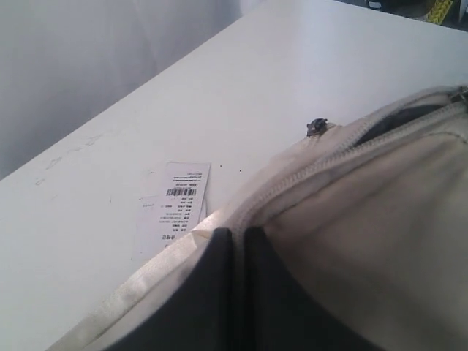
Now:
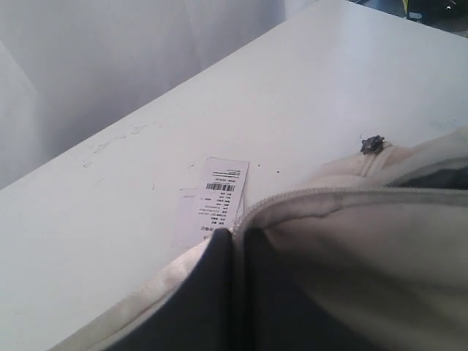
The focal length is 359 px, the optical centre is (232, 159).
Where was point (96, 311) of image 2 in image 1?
[53, 339]
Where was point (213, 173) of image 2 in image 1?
[174, 178]
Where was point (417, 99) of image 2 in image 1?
[374, 85]
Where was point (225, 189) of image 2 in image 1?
[186, 193]
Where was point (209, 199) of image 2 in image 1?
[170, 206]
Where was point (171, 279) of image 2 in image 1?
[131, 295]
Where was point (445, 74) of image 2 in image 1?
[400, 57]
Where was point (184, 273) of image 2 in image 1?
[144, 288]
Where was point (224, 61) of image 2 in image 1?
[180, 62]
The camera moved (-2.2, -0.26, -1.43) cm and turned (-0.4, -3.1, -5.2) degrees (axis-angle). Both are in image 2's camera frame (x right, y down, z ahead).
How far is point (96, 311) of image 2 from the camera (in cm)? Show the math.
In image 1: (53, 339)
Lens distortion: small
Corrected for the turn = (53, 339) rotated by (0.4, 3.1, 5.2) degrees = (62, 316)
Shift in x = 62 - 96 = -34 px
Pixels from centre = 62 - 232 = -170 px
Depth = (focal length * move right - pixels from centre * move ahead) / shift = (359 * (-2.2) - (-170) * (-1.43)) / (-34) = (-789.8 - 243.1) / (-34) = -1032.9 / (-34) = 30.4 cm
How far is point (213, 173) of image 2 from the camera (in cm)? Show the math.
In image 1: (174, 178)
Lens distortion: small
Corrected for the turn = (174, 178) rotated by (0.4, 3.1, 5.2) degrees = (192, 171)
Shift in x = 192 - 213 = -21 px
Pixels from centre = 192 - 232 = -40 px
Depth = (focal length * move right - pixels from centre * move ahead) / shift = (359 * (-2.2) - (-40) * (-1.43)) / (-21) = (-789.8 - 57.2) / (-21) = -847 / (-21) = 40.3 cm
